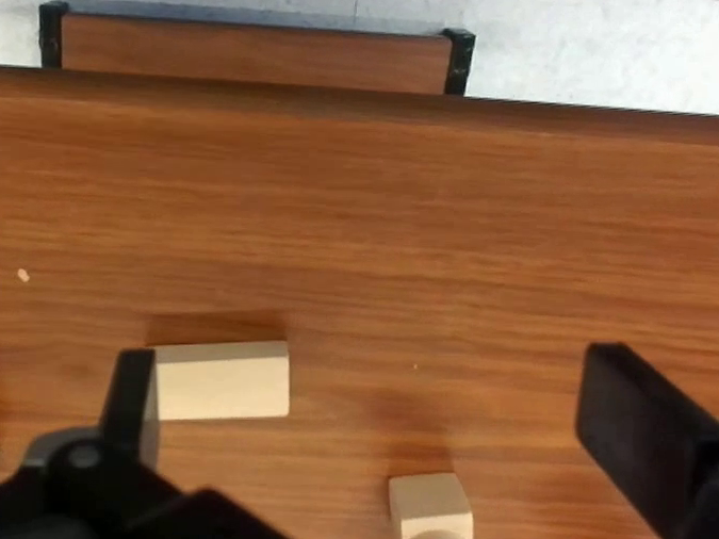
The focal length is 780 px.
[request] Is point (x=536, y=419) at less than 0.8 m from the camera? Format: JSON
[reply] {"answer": true}
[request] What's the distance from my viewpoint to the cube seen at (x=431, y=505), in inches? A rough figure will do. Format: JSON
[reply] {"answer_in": 14}
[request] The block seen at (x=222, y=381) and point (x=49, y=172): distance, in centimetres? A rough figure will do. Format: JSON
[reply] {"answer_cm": 11}
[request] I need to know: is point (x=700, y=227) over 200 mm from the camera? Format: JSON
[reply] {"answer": true}
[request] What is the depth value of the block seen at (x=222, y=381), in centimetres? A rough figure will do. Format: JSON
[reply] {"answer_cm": 32}
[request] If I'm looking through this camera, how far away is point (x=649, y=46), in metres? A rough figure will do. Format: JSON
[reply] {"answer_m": 1.12}
